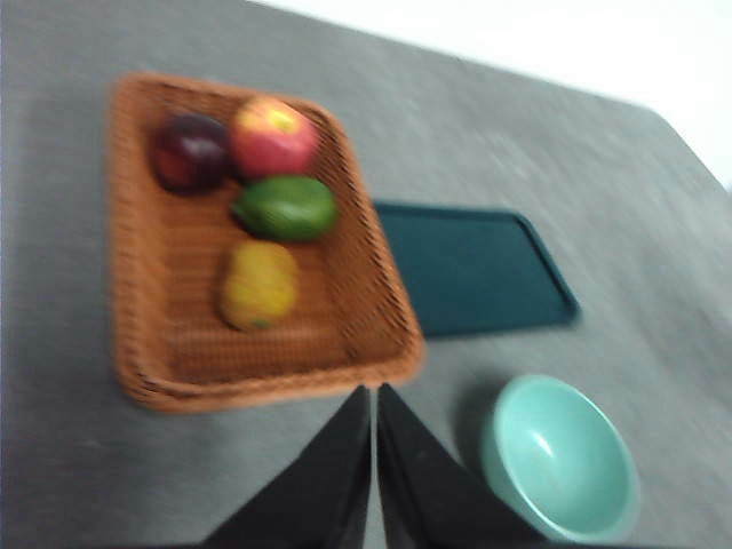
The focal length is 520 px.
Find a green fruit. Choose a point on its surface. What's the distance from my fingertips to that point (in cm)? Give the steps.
Where the fingertips would meet: pixel (378, 400), depth ≈ 12.3 cm
Green fruit: pixel (291, 208), depth ≈ 40.7 cm
Forward = object depth - fingertip depth = 40.7 - 12.3 = 28.4 cm
Right of the fingertips ≈ -6.7 cm
Down from the fingertips ≈ -8.2 cm
Total distance = sqrt(forward^2 + right^2 + down^2) = sqrt(28.4^2 + (-6.7)^2 + (-8.2)^2) = 30.3 cm
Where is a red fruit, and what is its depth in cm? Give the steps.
Pixel: (191, 159)
Edges: (151, 156), (227, 148)
Apparent span = sqrt((227 - 151)^2 + (156 - 148)^2) = 76 px
Actual span ≈ 5.7 cm
Depth = focal length * actual span / apparent span = 520 * 5.7 / 76 = 39.0 cm
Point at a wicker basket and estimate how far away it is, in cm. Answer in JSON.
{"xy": [349, 334], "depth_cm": 41.0}
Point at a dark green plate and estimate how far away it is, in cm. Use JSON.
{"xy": [478, 271], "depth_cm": 54.4}
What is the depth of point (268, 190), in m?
0.405
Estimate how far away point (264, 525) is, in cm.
7.1
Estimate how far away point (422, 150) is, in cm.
64.4
